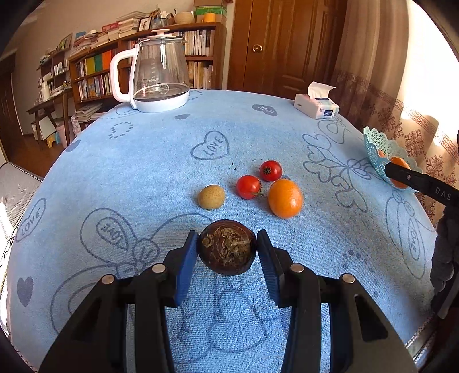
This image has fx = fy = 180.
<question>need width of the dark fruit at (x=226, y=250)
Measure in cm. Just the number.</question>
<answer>4.0</answer>
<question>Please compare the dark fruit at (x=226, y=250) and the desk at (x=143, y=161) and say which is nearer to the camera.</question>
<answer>dark fruit</answer>
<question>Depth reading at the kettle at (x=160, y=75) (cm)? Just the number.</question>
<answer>32.4</answer>
